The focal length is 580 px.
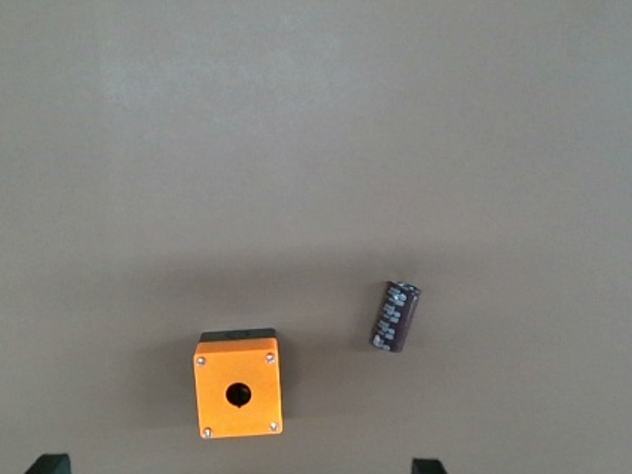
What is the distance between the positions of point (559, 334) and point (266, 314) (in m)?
0.287

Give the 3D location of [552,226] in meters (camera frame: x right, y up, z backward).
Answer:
(0.221, 0.009, -0.557)

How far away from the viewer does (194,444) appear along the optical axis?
1.824 ft

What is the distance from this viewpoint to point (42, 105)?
0.498 meters

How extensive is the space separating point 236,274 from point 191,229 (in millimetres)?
58

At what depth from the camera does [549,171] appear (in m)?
0.549

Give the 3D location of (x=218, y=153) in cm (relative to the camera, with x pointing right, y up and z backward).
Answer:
(-8.8, 7.4, -51.8)

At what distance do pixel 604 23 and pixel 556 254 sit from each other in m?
0.211

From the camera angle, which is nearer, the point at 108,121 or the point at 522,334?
the point at 108,121

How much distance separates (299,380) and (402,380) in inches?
3.98

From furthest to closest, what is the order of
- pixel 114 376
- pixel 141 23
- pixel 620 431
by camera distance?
pixel 620 431 > pixel 114 376 > pixel 141 23

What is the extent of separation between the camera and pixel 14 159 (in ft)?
1.646

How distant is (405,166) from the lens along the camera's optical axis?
53.5 cm

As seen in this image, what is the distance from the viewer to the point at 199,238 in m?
0.528

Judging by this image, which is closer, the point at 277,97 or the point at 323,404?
the point at 277,97

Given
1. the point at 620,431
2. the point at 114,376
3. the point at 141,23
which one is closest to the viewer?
the point at 141,23

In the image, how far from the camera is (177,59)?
1.651ft

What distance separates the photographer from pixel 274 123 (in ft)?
1.702

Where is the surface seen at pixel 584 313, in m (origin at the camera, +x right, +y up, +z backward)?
(0.261, -0.075, -0.573)

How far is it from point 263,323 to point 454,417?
0.704ft

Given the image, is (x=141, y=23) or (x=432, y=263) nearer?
(x=141, y=23)

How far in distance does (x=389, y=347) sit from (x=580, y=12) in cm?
34.3

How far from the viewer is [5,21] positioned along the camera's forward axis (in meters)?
0.485
